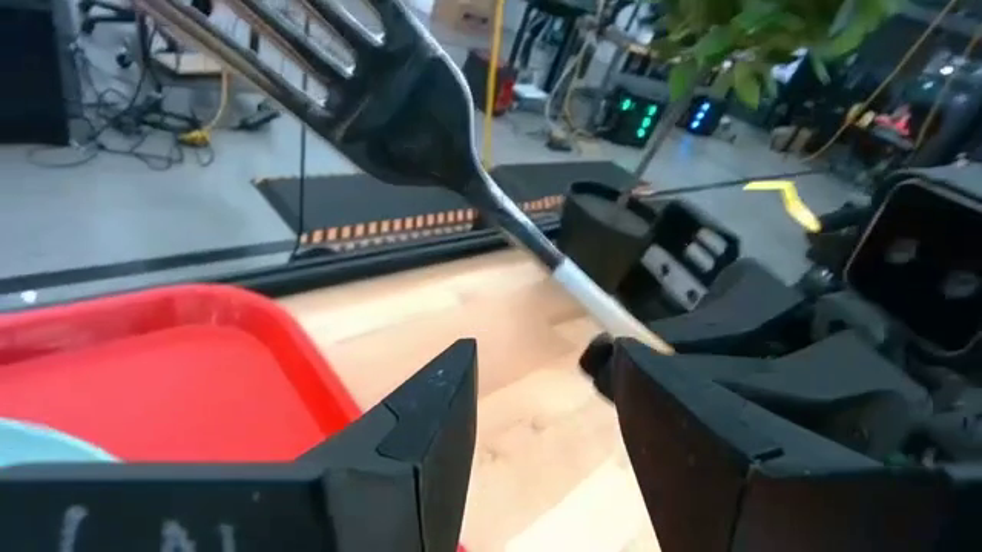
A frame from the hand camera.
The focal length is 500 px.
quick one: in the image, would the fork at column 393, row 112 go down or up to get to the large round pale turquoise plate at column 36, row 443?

Down.

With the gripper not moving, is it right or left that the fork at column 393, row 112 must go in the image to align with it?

Right.

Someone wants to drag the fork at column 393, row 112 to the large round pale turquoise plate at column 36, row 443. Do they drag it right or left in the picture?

Left.

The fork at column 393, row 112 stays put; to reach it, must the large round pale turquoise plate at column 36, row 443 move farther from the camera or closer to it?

Closer.

